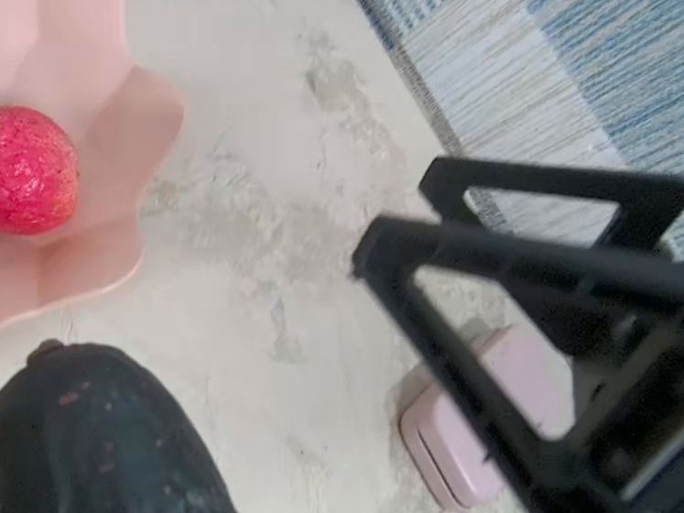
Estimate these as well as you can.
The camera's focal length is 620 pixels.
(1) Which is more close to camera, the spot at (43, 92) or the pink case at pixel (448, 453)? Tell me briefly.
Solution: the spot at (43, 92)
(2) Which is more close to camera, the spot at (344, 433) or the spot at (533, 96)? Tell me briefly.
Solution: the spot at (344, 433)
(3) Which is more close to camera, the spot at (45, 363) or the spot at (78, 74)? Tell me briefly.
Solution: the spot at (45, 363)
(4) Which is more close to camera, the spot at (266, 316) or the spot at (73, 86)? Tell me briefly.
Solution: the spot at (73, 86)
(5) I'm wondering how far the spot at (73, 86) is from the pink case at pixel (448, 453). Tell me briefly.
Solution: Close to 0.321 metres.
